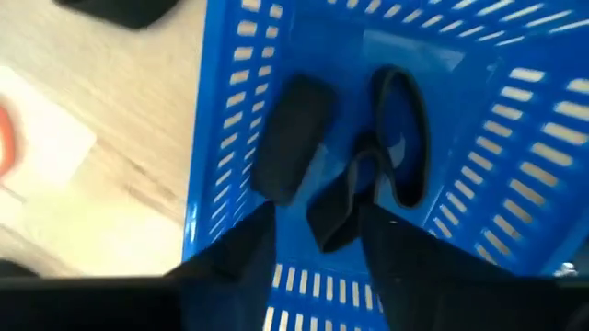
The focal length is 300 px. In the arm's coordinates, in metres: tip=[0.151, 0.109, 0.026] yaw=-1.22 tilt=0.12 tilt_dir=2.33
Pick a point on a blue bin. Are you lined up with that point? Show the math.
Blue bin: pixel (515, 138)
Going straight down, the gripper lands at: (324, 171)
Offset right in the picture ≈ 0.068 m
Offset up in the picture ≈ 0.026 m
Picture right, in the arm's axes = (cos(yaw), sin(yaw)) = (cos(-1.22), sin(-1.22)) = (0.344, -0.939)
Picture up, in the arm's axes = (-sin(yaw), cos(yaw)) = (0.939, 0.344)
Move = offset right × picture right + offset up × picture up = 0.068 × (0.344, -0.939) + 0.026 × (0.939, 0.344) = (0.048, -0.055) m
Target = tip + move = (0.151, 0.109) + (0.048, -0.055) = (0.199, 0.054) m
Distance to move = √(0.048² + (-0.055)²) = 0.073 m
Lined up (within 0.02 m)? 0.073 ≥ 0.02, so no
